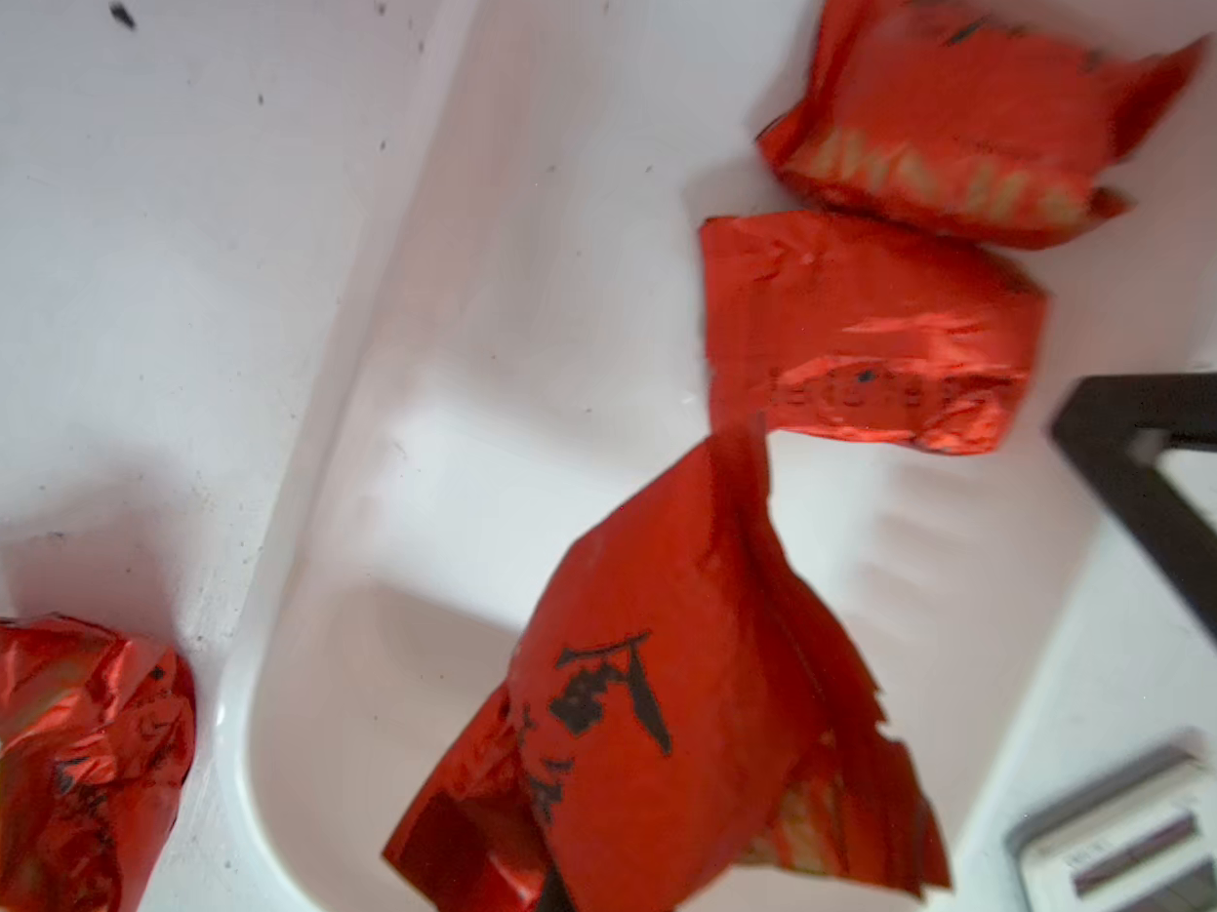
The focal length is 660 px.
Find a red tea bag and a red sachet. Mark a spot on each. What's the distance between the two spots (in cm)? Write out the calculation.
Red tea bag: at (875, 331), depth ≈ 15.8 cm
Red sachet: at (959, 123), depth ≈ 14.8 cm
Offset across the image ≈ 4.4 cm
Depth offset = 15.8 - 14.8 = 1.0 cm
Straight-line distance = √(offset across the image² + depth offset²) = √(4.4² + 1.0²) = 4.5 cm
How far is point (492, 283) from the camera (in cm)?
17.3
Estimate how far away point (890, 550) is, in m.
0.205
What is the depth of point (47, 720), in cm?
13.4
